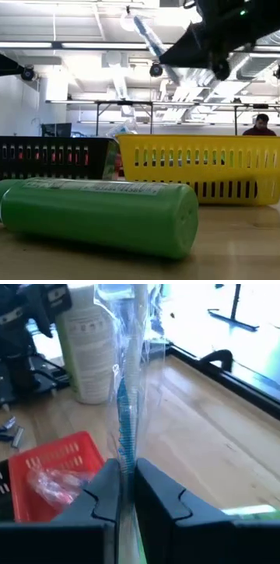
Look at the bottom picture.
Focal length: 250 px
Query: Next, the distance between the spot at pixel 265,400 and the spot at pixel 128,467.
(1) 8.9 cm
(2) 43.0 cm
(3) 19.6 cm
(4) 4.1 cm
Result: (2) 43.0 cm
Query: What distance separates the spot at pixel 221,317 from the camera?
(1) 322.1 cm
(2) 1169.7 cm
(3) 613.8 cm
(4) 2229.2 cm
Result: (1) 322.1 cm
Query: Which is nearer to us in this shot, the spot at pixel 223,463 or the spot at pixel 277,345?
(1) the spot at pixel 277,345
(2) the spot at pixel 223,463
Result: (2) the spot at pixel 223,463
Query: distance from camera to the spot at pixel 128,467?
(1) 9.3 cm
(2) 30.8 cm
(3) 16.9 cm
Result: (1) 9.3 cm
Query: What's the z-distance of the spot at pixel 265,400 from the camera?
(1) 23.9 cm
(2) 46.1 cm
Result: (2) 46.1 cm
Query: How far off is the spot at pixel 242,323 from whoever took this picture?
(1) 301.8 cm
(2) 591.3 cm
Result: (1) 301.8 cm
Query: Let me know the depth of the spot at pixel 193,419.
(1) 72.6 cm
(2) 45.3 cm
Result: (2) 45.3 cm
